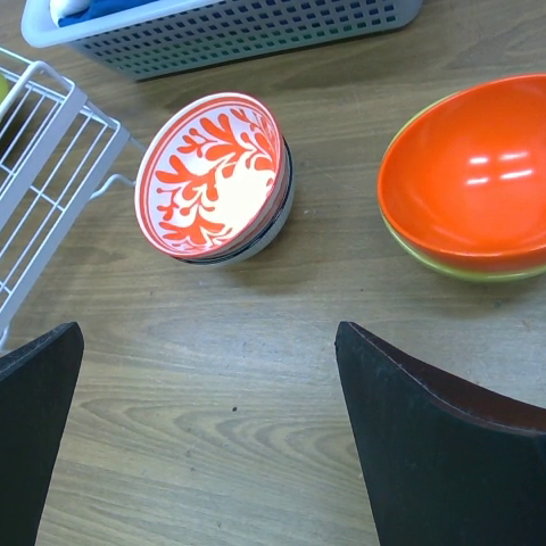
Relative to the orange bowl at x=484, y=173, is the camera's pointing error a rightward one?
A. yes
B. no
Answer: B. no
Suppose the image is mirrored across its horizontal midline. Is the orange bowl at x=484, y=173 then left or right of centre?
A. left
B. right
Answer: B. right
